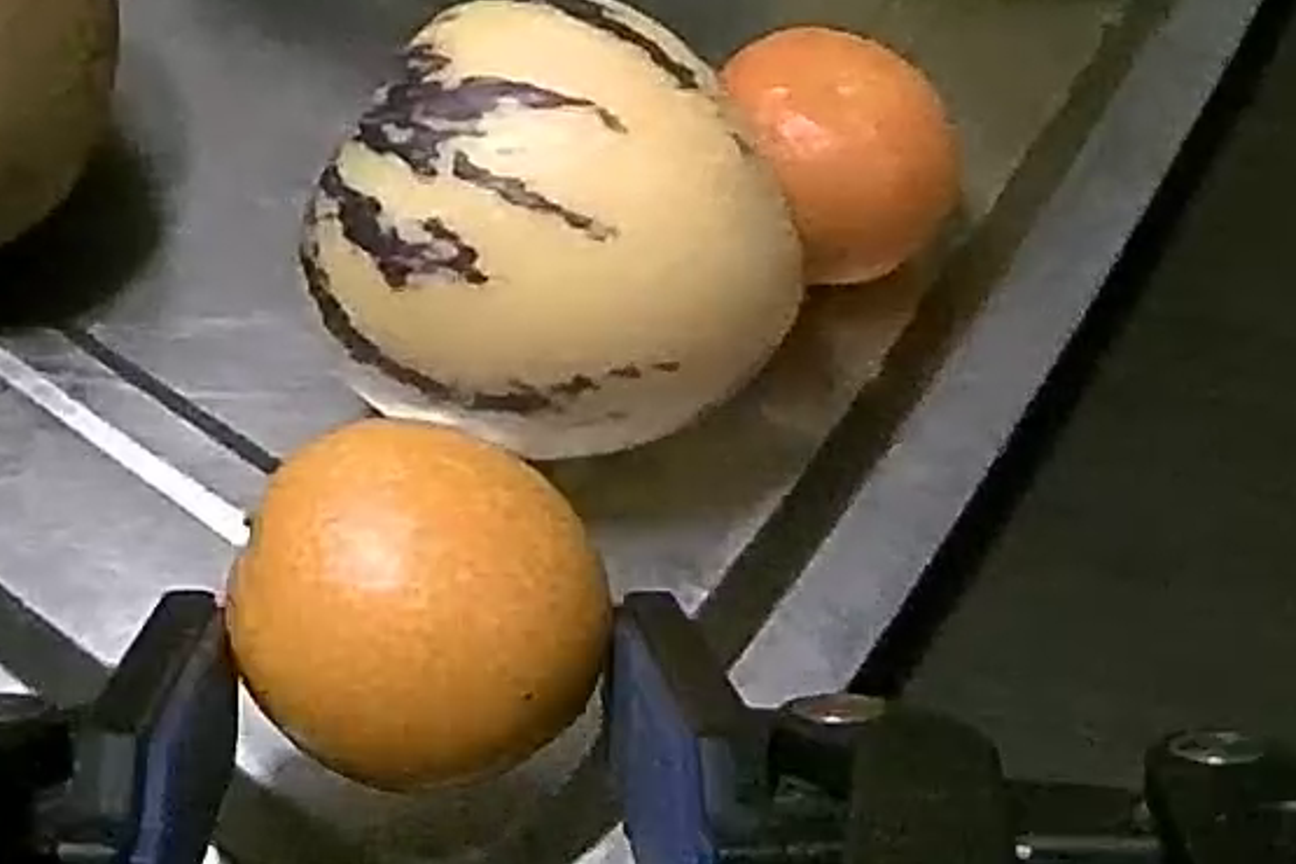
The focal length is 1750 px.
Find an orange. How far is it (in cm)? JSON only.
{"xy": [421, 601], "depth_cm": 13.6}
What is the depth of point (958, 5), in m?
0.263
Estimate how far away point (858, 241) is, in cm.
21.0
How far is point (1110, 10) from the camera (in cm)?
26.0
